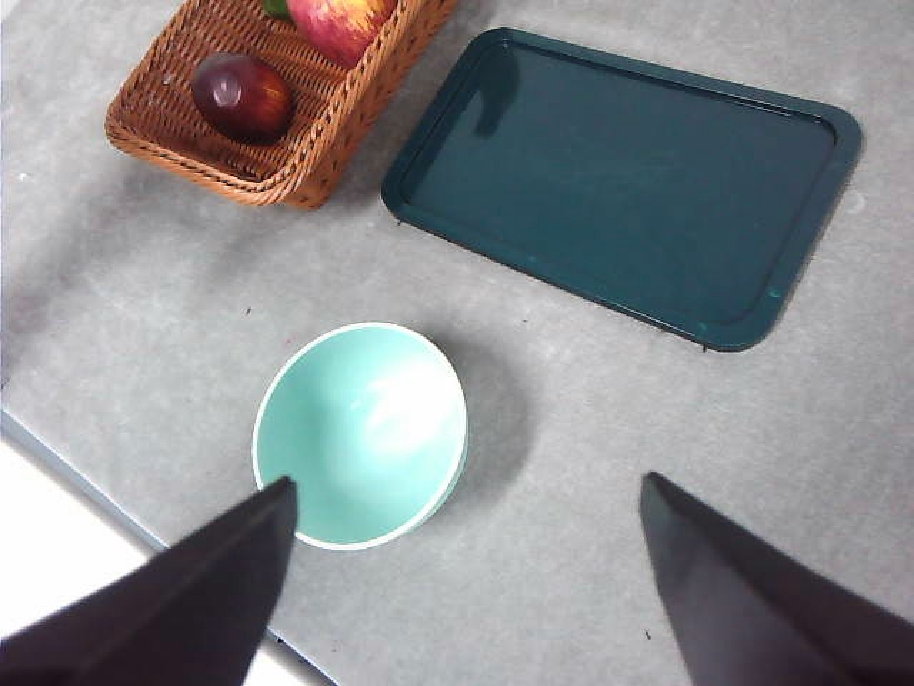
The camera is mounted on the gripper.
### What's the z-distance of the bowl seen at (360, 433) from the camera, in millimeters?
About 391 mm.

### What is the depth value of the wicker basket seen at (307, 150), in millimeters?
405 mm from the camera.

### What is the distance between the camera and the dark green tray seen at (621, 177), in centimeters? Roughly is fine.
Around 40 cm.

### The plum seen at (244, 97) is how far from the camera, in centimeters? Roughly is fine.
That's 45 cm.

